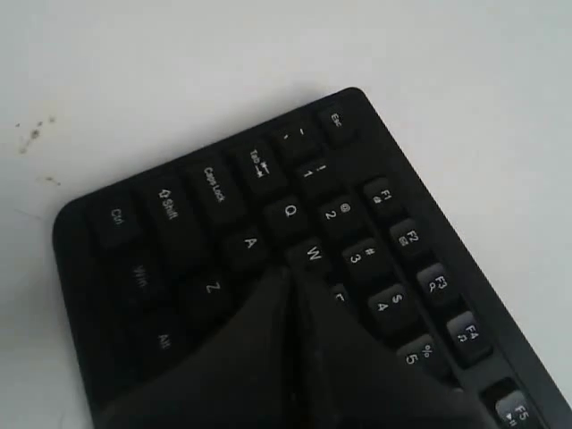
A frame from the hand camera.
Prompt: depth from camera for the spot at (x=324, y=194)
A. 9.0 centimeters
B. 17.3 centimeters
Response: B

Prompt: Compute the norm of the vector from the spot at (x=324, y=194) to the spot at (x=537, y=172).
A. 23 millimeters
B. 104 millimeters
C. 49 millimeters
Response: B

